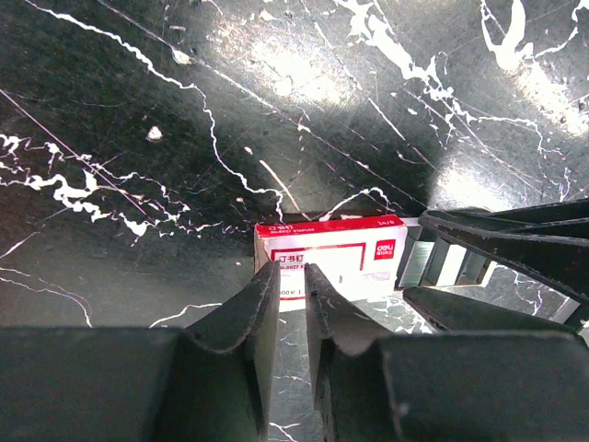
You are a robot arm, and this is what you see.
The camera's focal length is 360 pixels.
How far into the scene is the staple box at pixel (336, 244), counting from the camera, in centimeters? Digits only. Answer 'unknown' if you can't see it.
Answer:
15.4
